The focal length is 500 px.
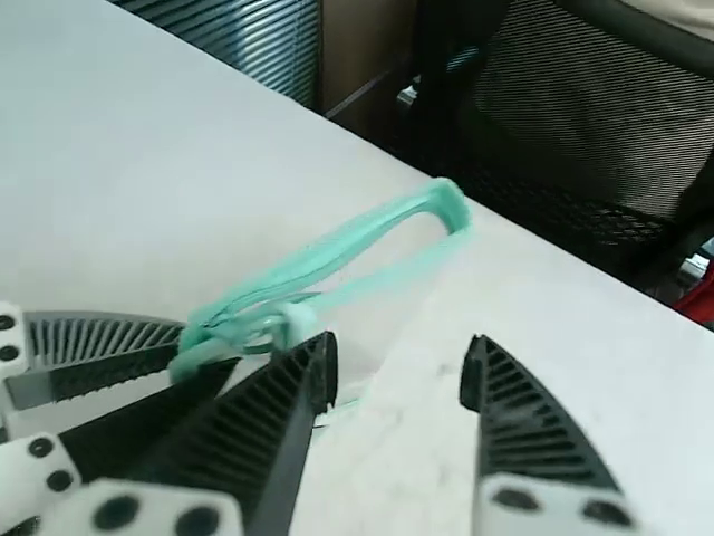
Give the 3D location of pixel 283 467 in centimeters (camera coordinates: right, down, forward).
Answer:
(-1.6, 3.8, 9.6)

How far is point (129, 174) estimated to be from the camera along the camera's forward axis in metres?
0.426

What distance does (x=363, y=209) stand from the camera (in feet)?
1.497

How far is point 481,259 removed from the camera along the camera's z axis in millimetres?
452

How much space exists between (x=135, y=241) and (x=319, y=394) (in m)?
0.321

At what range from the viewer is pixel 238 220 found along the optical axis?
1.385 feet

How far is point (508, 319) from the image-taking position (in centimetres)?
42.2

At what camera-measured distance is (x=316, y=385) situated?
0.122m

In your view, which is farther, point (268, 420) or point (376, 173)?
point (376, 173)

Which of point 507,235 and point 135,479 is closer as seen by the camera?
point 135,479

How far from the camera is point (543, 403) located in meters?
0.100

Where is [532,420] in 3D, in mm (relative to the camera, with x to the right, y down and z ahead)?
(31, 29, 95)

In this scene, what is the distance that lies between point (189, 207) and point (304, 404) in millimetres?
346

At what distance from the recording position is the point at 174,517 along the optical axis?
73 millimetres

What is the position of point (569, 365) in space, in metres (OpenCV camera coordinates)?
(0.165, 0.079, 0.411)

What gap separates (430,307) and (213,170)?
0.225 metres

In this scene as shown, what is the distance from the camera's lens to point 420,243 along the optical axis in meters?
0.447

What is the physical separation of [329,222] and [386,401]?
6.45 inches
